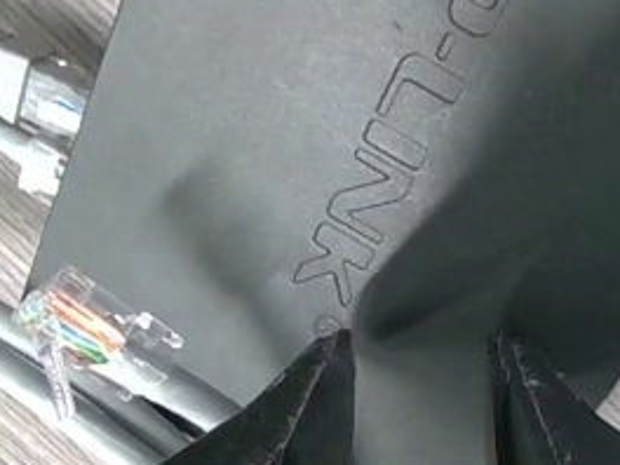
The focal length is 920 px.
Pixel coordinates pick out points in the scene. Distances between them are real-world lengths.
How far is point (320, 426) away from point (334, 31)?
0.201 feet

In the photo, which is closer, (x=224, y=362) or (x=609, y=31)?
(x=609, y=31)

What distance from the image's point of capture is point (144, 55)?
0.502ft

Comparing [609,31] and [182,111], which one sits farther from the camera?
[182,111]

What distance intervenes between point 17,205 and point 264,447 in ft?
0.406

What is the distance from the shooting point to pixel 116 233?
16.7 cm

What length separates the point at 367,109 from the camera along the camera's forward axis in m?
0.143

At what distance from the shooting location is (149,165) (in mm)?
160

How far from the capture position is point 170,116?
15.5 cm

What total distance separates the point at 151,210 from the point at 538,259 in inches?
2.62

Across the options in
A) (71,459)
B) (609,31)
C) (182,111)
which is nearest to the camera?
(609,31)

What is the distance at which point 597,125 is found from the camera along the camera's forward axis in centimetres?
13.1

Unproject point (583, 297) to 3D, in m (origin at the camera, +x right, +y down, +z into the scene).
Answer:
(0.043, 0.010, 0.141)

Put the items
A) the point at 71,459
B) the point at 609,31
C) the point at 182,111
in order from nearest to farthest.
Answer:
the point at 609,31 < the point at 182,111 < the point at 71,459

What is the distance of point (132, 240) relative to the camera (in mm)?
166

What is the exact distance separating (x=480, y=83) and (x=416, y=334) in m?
0.044

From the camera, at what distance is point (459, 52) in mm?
135

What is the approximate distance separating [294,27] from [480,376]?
2.52 inches

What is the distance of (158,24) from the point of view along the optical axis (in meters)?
0.150

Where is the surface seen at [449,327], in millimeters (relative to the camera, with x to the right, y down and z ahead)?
(23, 16, 150)

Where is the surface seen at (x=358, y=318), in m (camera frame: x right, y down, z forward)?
(0.008, 0.014, 0.156)

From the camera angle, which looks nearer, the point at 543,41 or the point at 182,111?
the point at 543,41

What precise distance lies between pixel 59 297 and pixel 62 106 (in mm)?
47
